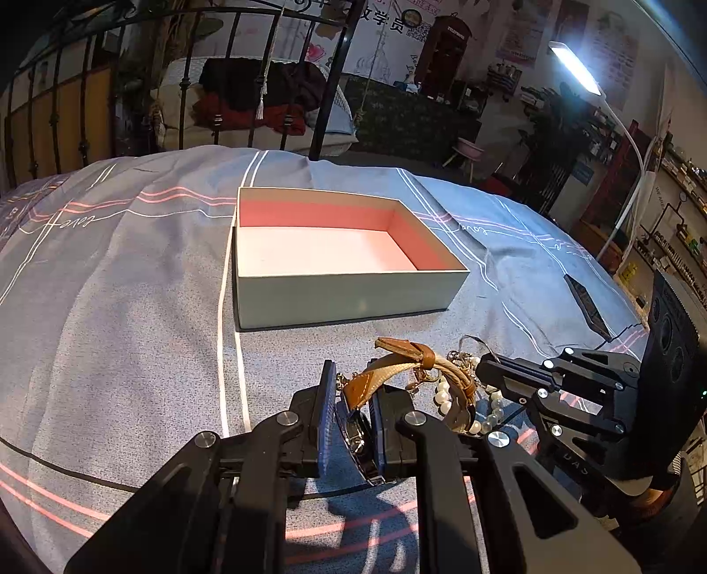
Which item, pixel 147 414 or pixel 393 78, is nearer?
pixel 147 414

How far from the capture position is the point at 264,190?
257 mm

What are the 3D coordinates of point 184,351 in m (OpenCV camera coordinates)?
(-0.110, 0.035, 0.150)

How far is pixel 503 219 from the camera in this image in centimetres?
53.3

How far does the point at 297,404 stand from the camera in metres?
0.088

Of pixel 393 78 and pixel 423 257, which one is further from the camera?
pixel 393 78

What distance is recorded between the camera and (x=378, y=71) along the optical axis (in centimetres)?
202.5

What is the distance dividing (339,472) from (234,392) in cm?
7.7

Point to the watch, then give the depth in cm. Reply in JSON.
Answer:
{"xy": [353, 424], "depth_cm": 9.3}

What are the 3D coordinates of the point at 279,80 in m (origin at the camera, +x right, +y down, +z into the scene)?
(-0.408, -1.204, 1.103)

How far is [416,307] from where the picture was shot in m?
0.240

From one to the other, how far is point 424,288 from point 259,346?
0.459 ft

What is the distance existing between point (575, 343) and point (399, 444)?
1.171 feet

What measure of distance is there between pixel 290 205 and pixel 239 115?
113.8cm

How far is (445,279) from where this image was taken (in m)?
0.226

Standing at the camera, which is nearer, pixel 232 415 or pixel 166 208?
pixel 232 415

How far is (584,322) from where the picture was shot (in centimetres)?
32.2

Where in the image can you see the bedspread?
(110, 331)

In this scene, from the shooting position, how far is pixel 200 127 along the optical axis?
95.9cm
